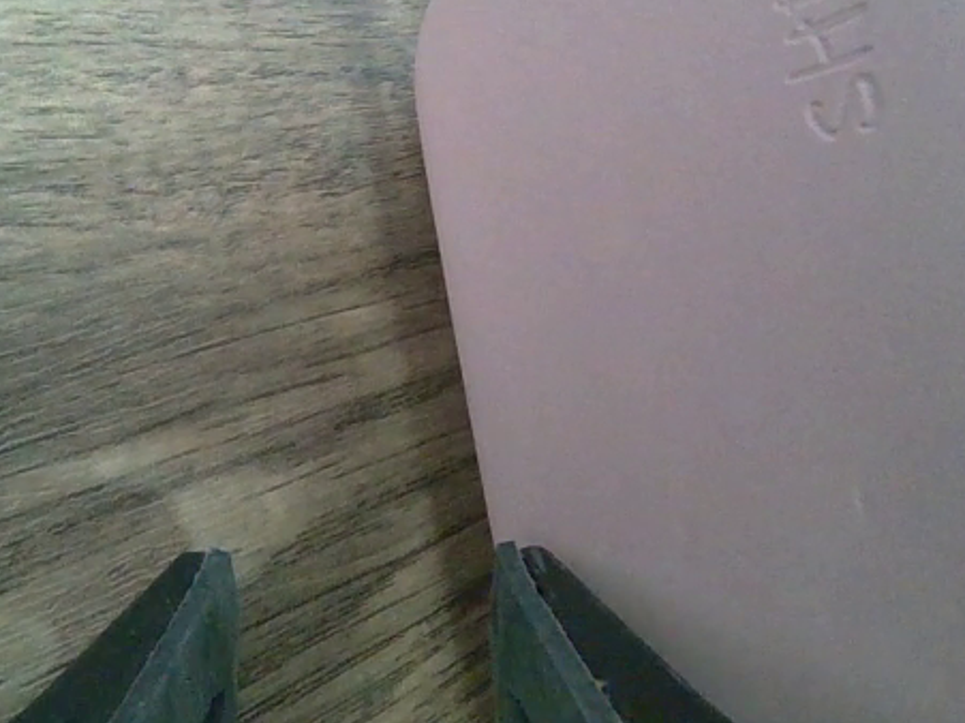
Exercise: find the lateral displacement from the fingertips to the pink case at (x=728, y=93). (in inches) Use signs: + is right. Answer: 1.2
